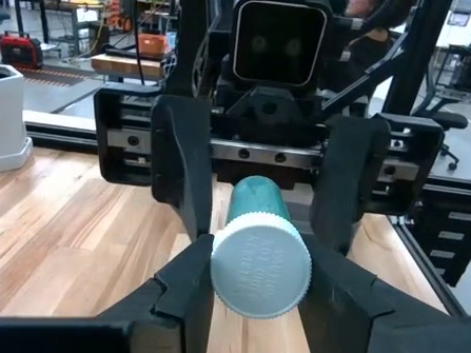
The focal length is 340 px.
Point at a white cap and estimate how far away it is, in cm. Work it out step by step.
Pixel: (260, 259)
Edge pixels: (260, 213), (260, 317)
Size in the image = 317 - 213 = 104 px
Physical size ≈ 2.8 cm
Depth = focal length · physical size / size in the image = 340 · 2.8 / 104 = 9.2 cm
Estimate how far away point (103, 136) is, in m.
0.193
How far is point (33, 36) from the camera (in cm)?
506.2
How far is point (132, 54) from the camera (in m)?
1.721
